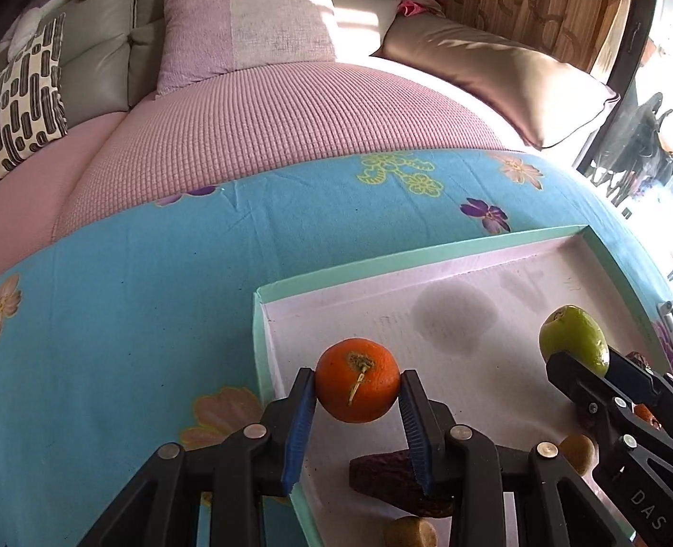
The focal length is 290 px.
**Can you tell how much farther the camera is from the sofa located at (278, 121) than from the tray located at (469, 250) (m)?**
The extra depth of the sofa located at (278, 121) over the tray located at (469, 250) is 0.137 metres.

**Can you tell how much farther the camera is from the spot at pixel (574, 159) than from the tabletop located at (125, 297) (m)?**
The extra depth of the spot at pixel (574, 159) over the tabletop located at (125, 297) is 0.296 metres.

**Can you tell how much farther the camera is from the spot at pixel (374, 301) than from the spot at pixel (263, 441) (m)?**
The extra depth of the spot at pixel (374, 301) over the spot at pixel (263, 441) is 0.099 metres.

**Can you tell how much farther the camera is from the spot at pixel (119, 238) than from the spot at pixel (450, 485) (m)?**
The extra depth of the spot at pixel (119, 238) over the spot at pixel (450, 485) is 0.139 metres.

**Compute the depth of the spot at pixel (174, 107) in camera coordinates. Use m.**
The z-distance from the camera to the spot at pixel (174, 107) is 0.365 metres.

**How far off is the spot at pixel (467, 465) from whoever took this picture (m)?**
The depth of the spot at pixel (467, 465) is 0.057 metres.

**In three-dimensional space, how far apart are the tray located at (469, 250) and the sofa located at (278, 121) (m)?**
distance from the tray located at (469, 250) to the sofa located at (278, 121) is roughly 0.265 metres

